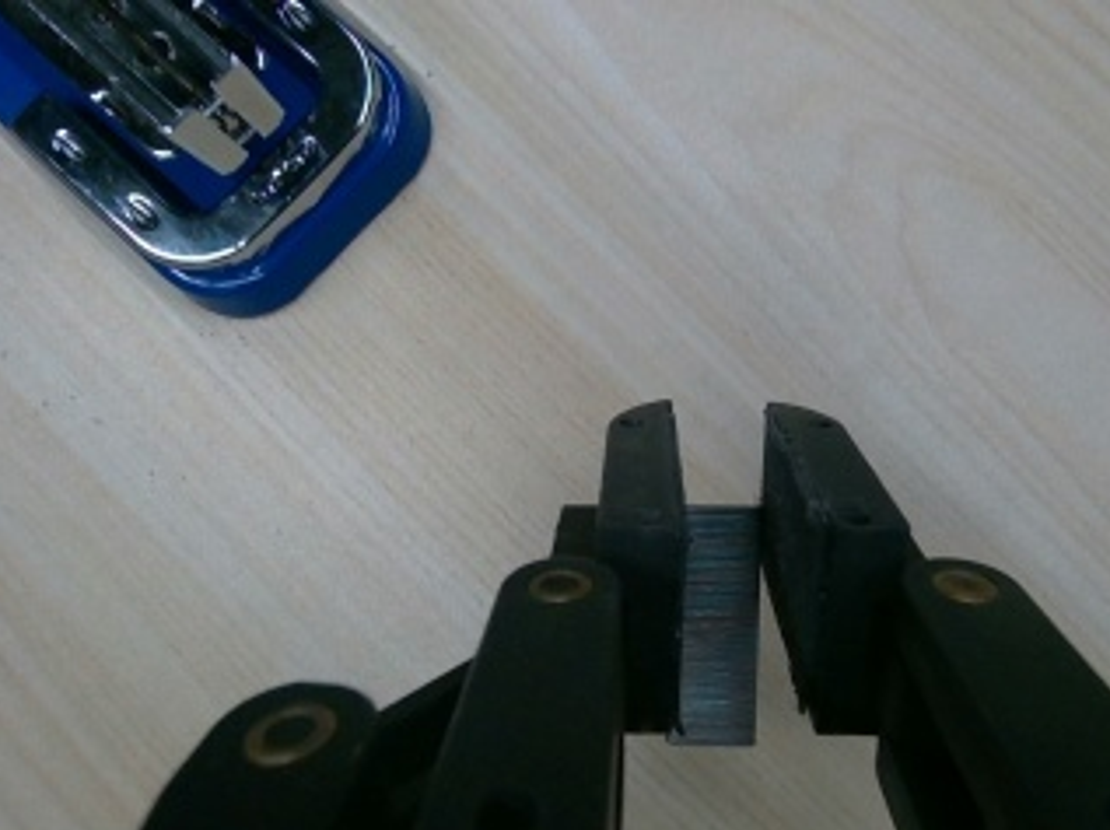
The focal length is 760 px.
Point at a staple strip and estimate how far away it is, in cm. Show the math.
Location: (719, 639)
Edges: (710, 745), (721, 504)
Apparent span = sqrt((721 - 710)^2 + (745 - 504)^2) = 241 px
Actual span: about 3.0 cm
Depth = focal length * actual span / apparent span = 760 * 3.0 / 241 = 9.5 cm
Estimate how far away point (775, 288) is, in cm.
14.5
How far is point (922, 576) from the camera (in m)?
0.073
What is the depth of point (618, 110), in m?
0.149
